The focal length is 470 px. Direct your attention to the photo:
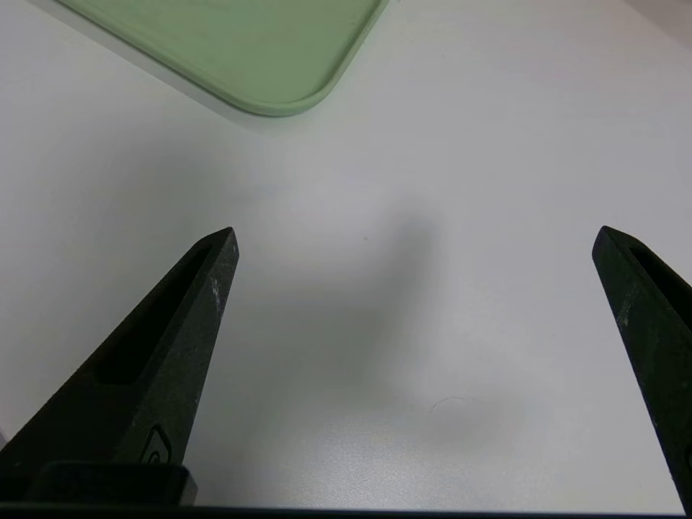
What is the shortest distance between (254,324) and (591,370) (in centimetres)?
16.6

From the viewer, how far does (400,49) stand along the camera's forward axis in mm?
242

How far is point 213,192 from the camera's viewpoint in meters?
0.201

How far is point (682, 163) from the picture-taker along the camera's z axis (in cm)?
27.6

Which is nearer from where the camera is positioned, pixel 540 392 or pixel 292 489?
pixel 292 489

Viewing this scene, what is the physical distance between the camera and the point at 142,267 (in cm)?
18.7

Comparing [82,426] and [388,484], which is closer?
[82,426]

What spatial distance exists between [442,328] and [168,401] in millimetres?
151

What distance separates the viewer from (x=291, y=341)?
194 mm

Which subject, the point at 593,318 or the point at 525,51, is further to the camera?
the point at 525,51

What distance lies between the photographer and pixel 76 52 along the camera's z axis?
0.201 meters

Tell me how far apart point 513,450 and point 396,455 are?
0.057 m

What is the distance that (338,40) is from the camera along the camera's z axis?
230 millimetres

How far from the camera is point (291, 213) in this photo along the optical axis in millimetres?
207

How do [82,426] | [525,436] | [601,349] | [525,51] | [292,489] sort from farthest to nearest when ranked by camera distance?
1. [525,51]
2. [601,349]
3. [525,436]
4. [292,489]
5. [82,426]

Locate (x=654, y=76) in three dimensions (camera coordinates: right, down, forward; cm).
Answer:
(19.8, -11.7, 28.7)

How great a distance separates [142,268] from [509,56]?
222 mm

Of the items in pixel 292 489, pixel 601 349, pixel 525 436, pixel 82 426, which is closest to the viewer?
pixel 82 426

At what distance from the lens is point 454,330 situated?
0.698 ft

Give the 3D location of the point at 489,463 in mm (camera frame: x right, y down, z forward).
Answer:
(64, 90, 202)

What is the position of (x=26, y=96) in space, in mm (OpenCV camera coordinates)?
(-126, -65, 192)

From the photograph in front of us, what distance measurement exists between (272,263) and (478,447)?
0.121 meters

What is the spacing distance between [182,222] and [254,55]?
86mm
